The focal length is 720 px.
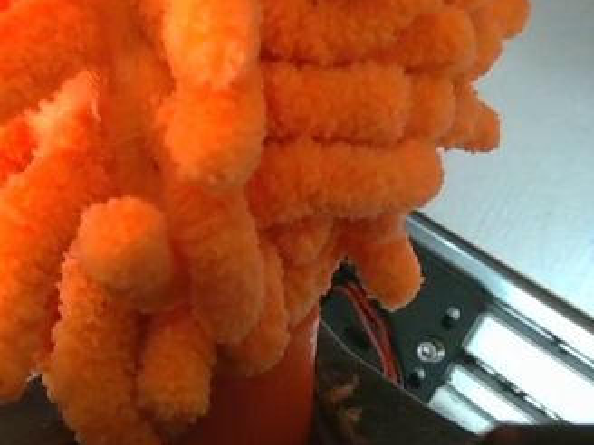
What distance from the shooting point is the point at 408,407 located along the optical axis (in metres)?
0.086

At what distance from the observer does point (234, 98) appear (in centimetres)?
6.3

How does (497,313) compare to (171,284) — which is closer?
(171,284)

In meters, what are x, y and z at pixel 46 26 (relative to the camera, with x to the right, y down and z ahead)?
(-0.022, -0.017, 0.061)

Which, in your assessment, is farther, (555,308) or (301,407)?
(555,308)

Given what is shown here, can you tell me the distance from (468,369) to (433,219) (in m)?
0.072

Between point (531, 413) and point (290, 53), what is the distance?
0.965ft

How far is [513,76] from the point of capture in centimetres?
32.0

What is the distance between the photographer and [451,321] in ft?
1.113

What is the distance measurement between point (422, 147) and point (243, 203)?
0.084 ft

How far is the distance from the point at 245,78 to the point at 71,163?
0.019 metres

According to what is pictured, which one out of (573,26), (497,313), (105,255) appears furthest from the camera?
(497,313)

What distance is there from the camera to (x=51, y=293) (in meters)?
0.067

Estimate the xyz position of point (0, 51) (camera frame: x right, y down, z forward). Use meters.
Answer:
(-0.025, -0.015, 0.059)

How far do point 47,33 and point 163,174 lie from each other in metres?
0.016

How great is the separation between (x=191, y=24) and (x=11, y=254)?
2.6 cm

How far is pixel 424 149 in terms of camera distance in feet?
0.277

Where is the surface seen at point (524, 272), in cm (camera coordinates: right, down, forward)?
(9.9, 2.2, 32.4)

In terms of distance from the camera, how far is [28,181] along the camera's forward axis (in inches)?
2.60

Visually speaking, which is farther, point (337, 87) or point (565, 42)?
point (565, 42)

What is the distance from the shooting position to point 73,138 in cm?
6.8

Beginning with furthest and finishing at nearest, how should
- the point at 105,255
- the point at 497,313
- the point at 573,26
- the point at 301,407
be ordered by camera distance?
the point at 497,313
the point at 573,26
the point at 301,407
the point at 105,255

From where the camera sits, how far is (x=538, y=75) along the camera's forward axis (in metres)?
0.314
